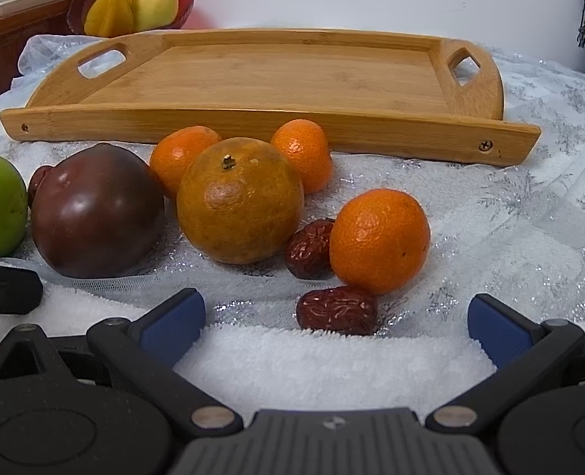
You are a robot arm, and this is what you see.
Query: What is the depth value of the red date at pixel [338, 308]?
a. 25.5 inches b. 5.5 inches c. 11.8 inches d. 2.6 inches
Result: b
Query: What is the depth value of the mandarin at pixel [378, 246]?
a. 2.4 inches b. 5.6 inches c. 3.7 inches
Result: b
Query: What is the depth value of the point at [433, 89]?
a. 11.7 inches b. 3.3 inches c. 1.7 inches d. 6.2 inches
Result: a
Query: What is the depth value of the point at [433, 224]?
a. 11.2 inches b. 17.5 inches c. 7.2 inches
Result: c
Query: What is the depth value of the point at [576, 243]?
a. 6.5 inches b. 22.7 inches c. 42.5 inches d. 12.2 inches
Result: a
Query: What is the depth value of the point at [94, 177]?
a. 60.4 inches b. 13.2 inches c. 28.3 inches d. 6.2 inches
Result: d
